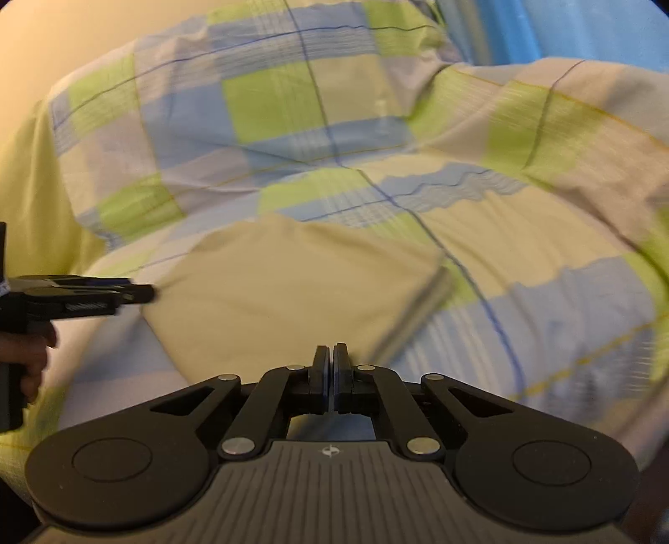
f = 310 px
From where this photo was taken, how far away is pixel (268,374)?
9 centimeters
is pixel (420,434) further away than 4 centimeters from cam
yes
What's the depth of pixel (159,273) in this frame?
34 centimeters
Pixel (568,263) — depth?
19 centimeters
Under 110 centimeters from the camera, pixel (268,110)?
yes
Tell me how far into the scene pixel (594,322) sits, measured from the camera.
15 centimeters
